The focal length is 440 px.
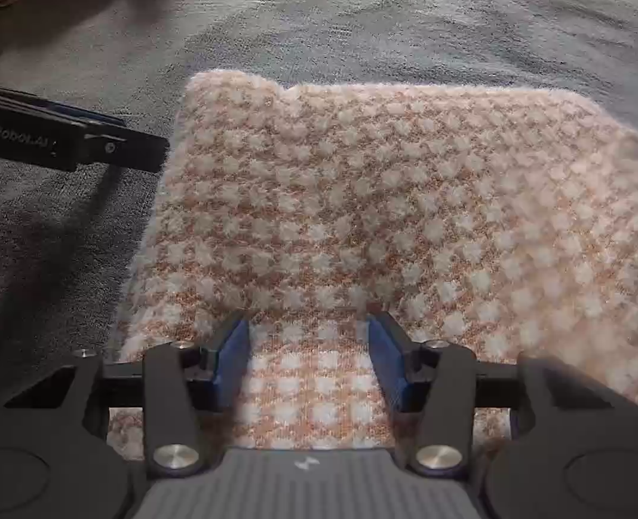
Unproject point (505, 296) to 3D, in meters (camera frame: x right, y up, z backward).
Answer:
(0.063, -0.013, -0.143)

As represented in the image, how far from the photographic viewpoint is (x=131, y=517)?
0.154ft

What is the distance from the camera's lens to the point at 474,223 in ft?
0.505

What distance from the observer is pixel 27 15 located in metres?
0.323

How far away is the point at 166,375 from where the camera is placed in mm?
83

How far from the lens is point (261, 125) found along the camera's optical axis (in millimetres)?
170

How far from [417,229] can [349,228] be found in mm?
24

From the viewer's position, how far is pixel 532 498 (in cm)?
5.0

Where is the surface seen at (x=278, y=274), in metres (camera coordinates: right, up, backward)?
(-0.014, -0.005, -0.151)

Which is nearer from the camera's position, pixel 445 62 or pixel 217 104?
pixel 217 104

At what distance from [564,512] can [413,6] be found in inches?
13.08

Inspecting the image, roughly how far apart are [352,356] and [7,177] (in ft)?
0.759

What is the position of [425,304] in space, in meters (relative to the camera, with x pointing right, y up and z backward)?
(0.035, -0.015, -0.146)

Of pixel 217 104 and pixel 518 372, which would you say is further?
pixel 217 104

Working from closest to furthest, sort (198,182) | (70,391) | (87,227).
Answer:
(70,391) < (198,182) < (87,227)

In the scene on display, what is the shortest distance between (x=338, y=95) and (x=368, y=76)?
8.5 centimetres

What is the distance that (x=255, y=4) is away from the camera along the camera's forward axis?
294 mm

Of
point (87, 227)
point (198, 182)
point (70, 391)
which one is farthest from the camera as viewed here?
point (87, 227)

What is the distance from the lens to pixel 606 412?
6.4 cm

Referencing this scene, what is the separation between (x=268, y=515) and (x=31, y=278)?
0.202 m

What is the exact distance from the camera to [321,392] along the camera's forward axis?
133mm

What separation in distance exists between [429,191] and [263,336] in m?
0.079
